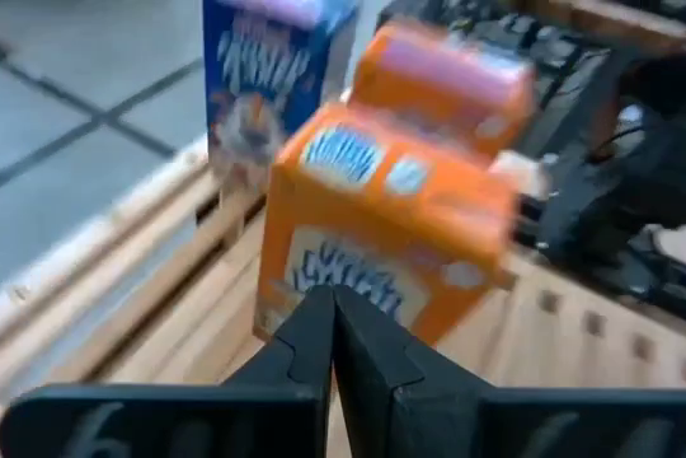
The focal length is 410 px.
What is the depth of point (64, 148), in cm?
175.0
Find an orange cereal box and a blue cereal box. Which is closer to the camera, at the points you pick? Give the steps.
Orange cereal box: at (389, 210), depth ≈ 14.3 cm
Blue cereal box: at (278, 42), depth ≈ 20.4 cm
Depths: 14.3 < 20.4
Closer to the camera: orange cereal box
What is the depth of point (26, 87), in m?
2.001
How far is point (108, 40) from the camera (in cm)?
238.9
